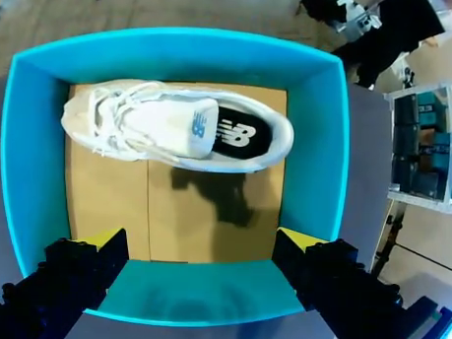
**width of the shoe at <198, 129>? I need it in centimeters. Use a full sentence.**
The shoe at <198, 129> measures 7.6 centimetres across.

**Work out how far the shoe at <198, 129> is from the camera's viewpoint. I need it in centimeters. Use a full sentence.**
Along the camera's viewing axis, the shoe at <198, 129> is 20.7 centimetres out.

